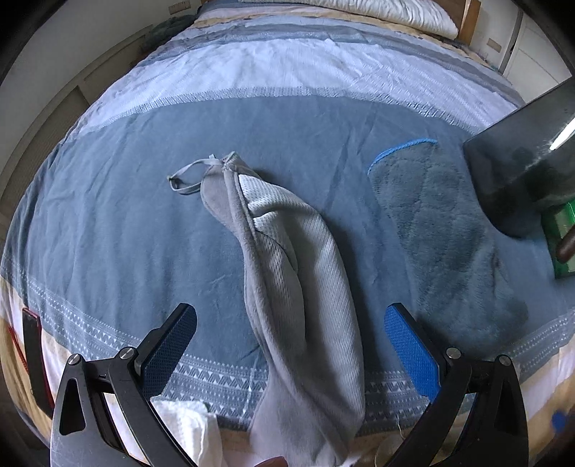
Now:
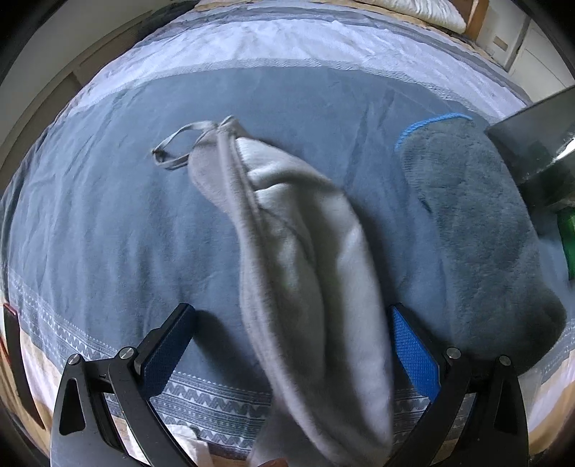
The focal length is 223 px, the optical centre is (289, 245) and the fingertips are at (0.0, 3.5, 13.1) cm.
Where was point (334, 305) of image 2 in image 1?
[312, 300]
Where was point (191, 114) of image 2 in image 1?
[200, 144]
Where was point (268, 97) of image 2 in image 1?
[265, 129]
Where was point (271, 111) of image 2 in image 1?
[270, 142]
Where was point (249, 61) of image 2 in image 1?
[247, 91]
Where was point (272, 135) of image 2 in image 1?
[268, 166]
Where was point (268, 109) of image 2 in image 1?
[264, 141]
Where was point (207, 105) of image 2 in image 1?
[213, 135]
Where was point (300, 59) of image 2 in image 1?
[293, 87]
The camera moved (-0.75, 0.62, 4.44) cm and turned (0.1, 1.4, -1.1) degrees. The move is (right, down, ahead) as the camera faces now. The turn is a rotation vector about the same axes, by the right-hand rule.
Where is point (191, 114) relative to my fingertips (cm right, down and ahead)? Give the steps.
Match in image 1: (200, 144)
Lens distortion: too large to triangulate
Depth by eye ≈ 14.7 cm
Right of the camera ≈ -8.0 cm
Down from the camera ≈ -10.8 cm
Offset = (right, down, depth) - fingertips = (-8.0, -10.8, 14.7) - (0.0, 3.5, 13.1) = (-8.0, -14.3, 1.6) cm
Between the fingers? no
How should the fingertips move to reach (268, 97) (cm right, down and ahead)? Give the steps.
Match in image 1: (265, 129)
Lens distortion: too large to triangulate
Depth by eye ≈ 14.8 cm
Right of the camera ≈ -1.6 cm
Down from the camera ≈ -11.7 cm
Offset = (right, down, depth) - fingertips = (-1.6, -11.7, 14.8) - (0.0, 3.5, 13.1) = (-1.6, -15.2, 1.7) cm
Between the fingers? no
